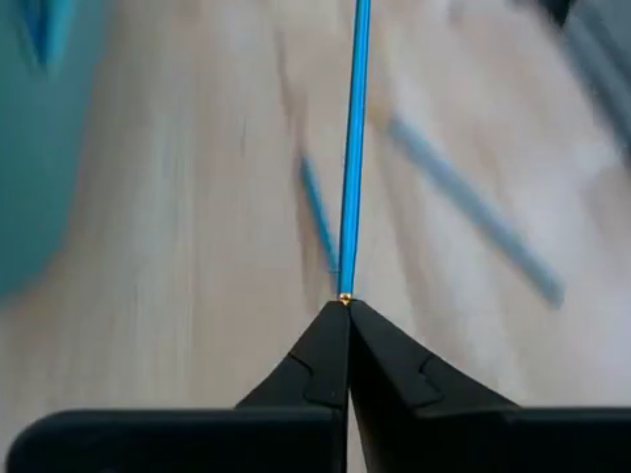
Question: What's the range from the camera to the surface at (494, 309)?
Answer: About 201 millimeters.

Question: Say which is more distant from the camera: the surface at (504, 181) or the surface at (622, 146).
Answer: The more distant is the surface at (622, 146).

Question: the depth at the surface at (409, 354)?
Answer: 75 millimeters from the camera.

Question: How far back from the lens is the surface at (517, 160)?
Answer: Close to 260 millimeters.

Question: Verify: the surface at (130, 372) has smaller depth from the camera than the surface at (568, 96).
Answer: Yes

Question: How far would I have to move to get from the surface at (622, 146) to the surface at (504, 181) in a straight line?
Answer: I get 113 millimeters.

